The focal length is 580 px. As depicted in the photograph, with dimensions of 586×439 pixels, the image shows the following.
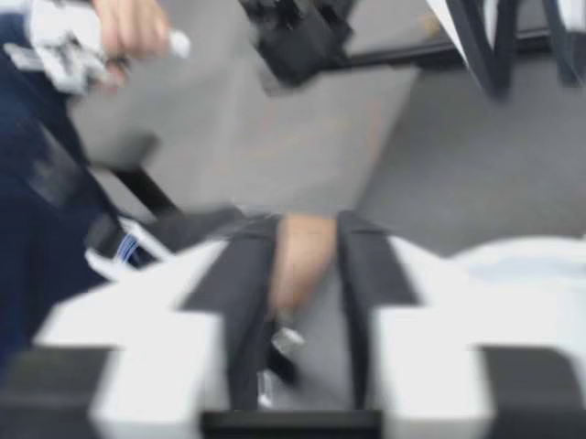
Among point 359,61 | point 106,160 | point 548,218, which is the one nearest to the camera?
point 548,218

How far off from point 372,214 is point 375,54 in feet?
0.868

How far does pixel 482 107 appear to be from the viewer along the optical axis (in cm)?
62.3

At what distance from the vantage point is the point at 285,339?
59.2cm

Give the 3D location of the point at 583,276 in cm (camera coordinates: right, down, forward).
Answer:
(22.8, 3.8, 45.2)

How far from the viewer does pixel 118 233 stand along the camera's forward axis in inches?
16.04

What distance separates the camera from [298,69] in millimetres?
854

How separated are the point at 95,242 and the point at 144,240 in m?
0.035

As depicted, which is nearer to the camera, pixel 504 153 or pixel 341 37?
pixel 504 153

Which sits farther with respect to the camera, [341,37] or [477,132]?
[341,37]

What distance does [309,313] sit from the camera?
0.596 m

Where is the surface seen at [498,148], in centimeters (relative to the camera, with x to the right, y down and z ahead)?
(20.6, -7.9, 57.6)

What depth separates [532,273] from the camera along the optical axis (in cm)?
47.7

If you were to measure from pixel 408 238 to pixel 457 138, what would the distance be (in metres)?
0.127

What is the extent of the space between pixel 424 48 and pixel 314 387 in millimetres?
432

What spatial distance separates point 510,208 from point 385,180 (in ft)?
0.504

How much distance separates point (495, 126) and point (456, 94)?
0.082 m

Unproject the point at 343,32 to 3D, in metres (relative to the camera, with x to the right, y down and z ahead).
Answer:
(0.078, -0.285, 0.849)

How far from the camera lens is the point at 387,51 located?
76.0 cm

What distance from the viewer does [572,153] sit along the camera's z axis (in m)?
0.521

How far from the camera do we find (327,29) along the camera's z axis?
32.52 inches

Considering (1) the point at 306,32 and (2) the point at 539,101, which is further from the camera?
(1) the point at 306,32

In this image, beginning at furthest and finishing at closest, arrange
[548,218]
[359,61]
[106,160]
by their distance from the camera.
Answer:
1. [106,160]
2. [359,61]
3. [548,218]
